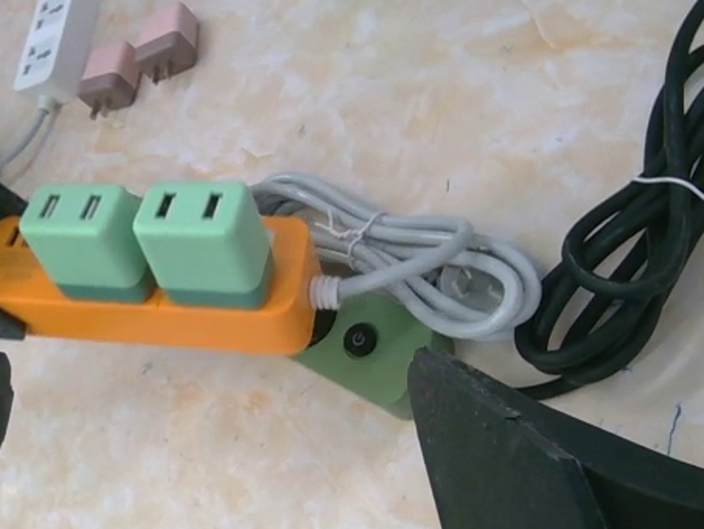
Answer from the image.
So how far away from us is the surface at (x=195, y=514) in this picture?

Estimated at 34.8 centimeters.

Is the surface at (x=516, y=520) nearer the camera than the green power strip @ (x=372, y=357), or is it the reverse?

The surface at (x=516, y=520), by the look of it.

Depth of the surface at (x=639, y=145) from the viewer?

Around 33.0 centimeters.

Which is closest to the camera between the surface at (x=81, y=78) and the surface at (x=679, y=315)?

The surface at (x=679, y=315), it seems.

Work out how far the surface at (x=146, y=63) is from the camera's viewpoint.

Roughly 48.1 centimeters.

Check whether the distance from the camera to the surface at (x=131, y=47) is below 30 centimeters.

No.

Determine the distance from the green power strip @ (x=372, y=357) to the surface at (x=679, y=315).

Close to 12.5 centimeters.

